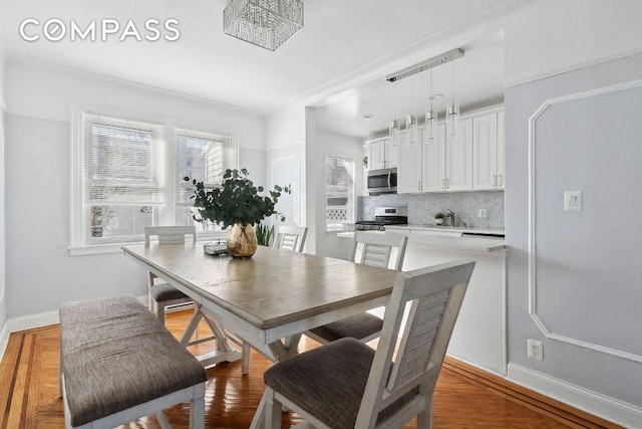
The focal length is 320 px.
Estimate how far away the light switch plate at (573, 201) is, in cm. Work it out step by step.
Edge pixels: (572, 190), (572, 210)
Real size ≈ 12.1 cm
Size in the image = 210 - 190 = 20 px
Distance from the camera = focal length × real size / size in the image = 320 × 12.1 / 20 = 193.6 cm
